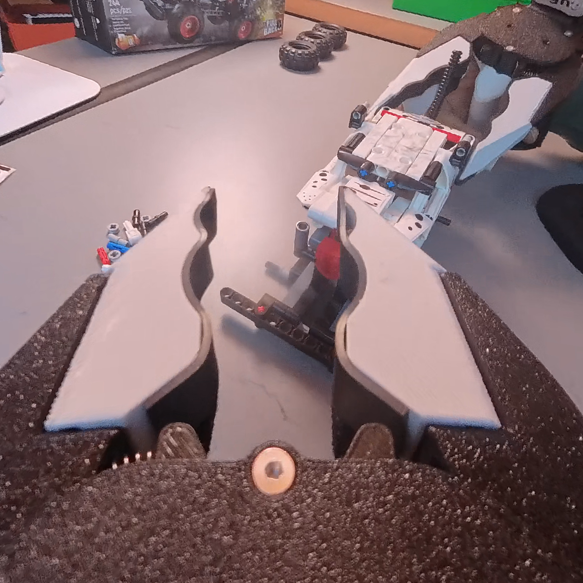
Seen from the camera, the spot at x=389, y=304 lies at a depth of 8.7 centimeters.
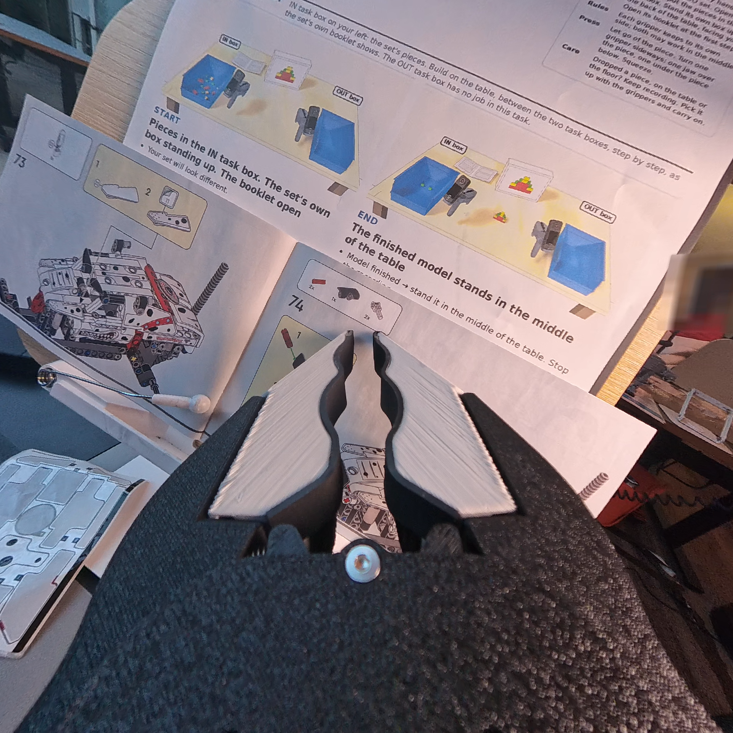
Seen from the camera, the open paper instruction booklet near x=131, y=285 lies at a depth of 17.3 centimeters.
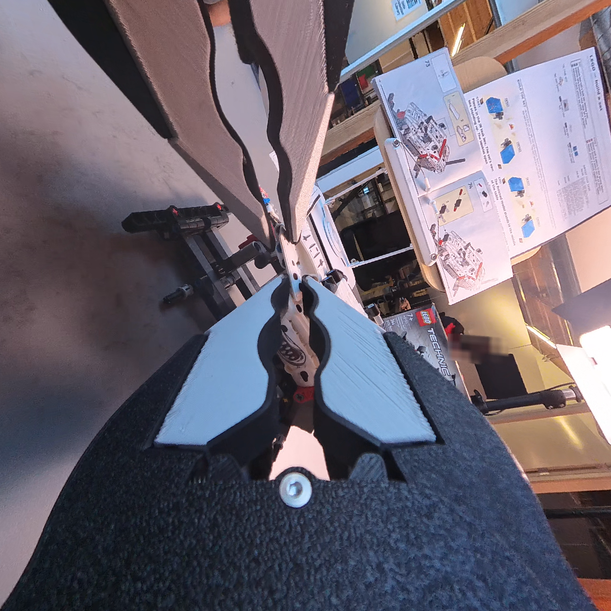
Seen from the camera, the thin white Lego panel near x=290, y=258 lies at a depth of 14.5 centimeters.
